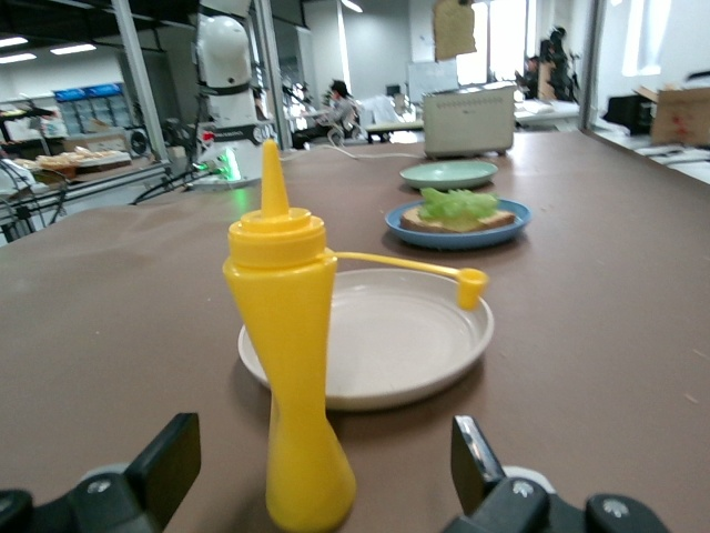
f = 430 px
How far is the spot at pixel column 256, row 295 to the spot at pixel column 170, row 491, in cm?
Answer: 6.3
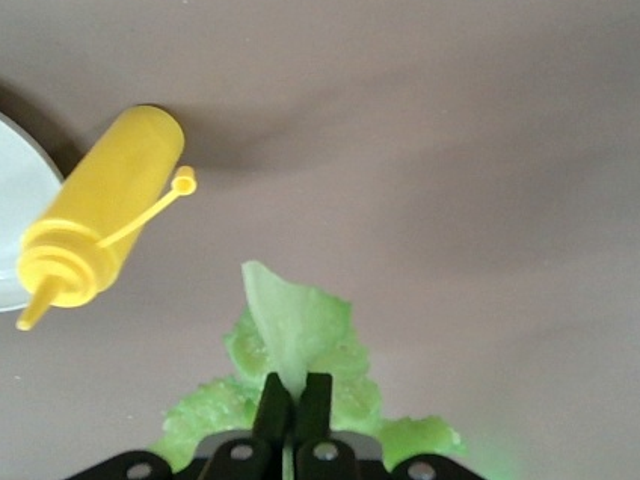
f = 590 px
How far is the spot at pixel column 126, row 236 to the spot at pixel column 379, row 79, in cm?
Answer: 17.8
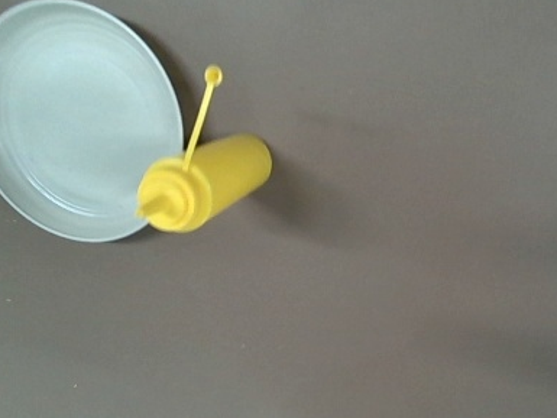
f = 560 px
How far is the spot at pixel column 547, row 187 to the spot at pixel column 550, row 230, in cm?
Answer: 3.6
